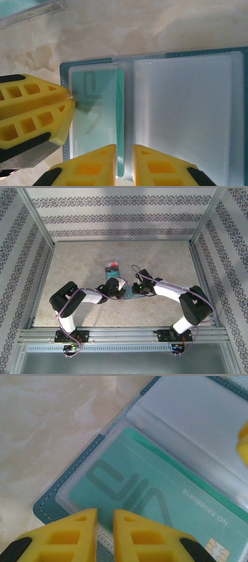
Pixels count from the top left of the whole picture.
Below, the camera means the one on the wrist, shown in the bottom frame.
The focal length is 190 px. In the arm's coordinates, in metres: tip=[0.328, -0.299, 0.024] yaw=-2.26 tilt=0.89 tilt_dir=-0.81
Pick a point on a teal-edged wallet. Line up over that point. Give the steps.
Teal-edged wallet: pixel (49, 505)
Going straight down, the gripper lands at: (104, 519)
Error right in the picture: about -0.029 m
Error up in the picture: about 0.006 m
Picture right, in the arm's axes = (cos(yaw), sin(yaw)) = (cos(-2.26), sin(-2.26)) = (-0.636, -0.772)
Picture up, in the arm's axes = (-sin(yaw), cos(yaw)) = (0.772, -0.636)
Move = error right * picture right + error up * picture up = -0.029 * (-0.636, -0.772) + 0.006 * (0.772, -0.636) = (0.023, 0.019) m
Goal = tip + move = (0.328, -0.299) + (0.023, 0.019) = (0.351, -0.280) m
Length of the move = sqrt(0.023^2 + 0.019^2) = 0.030 m
Lined up already (within 0.02 m)? 0.030 >= 0.02, so no
